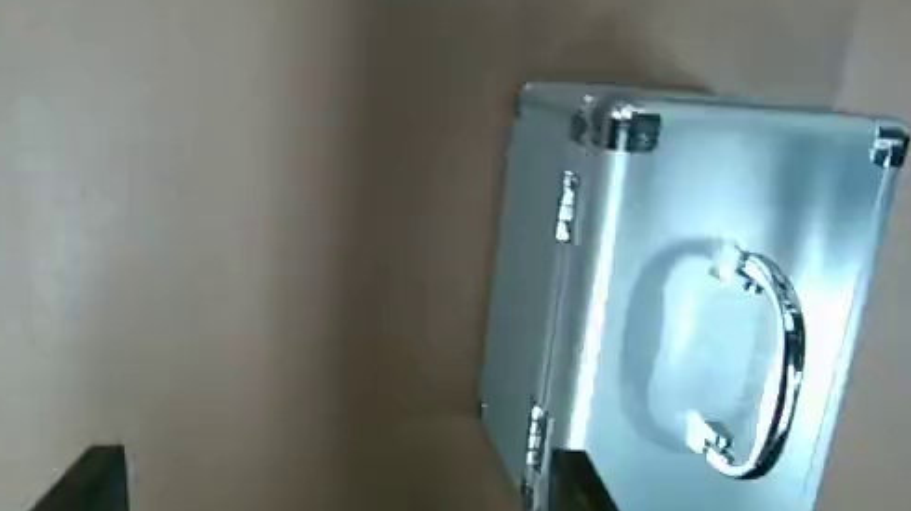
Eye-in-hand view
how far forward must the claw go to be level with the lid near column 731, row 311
About 0.212 m.
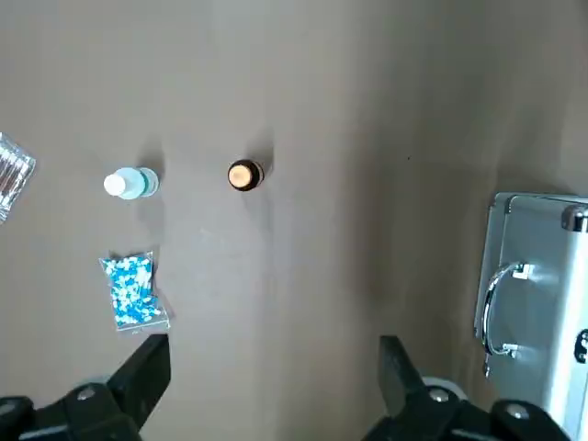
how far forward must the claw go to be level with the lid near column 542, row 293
About 0.206 m.
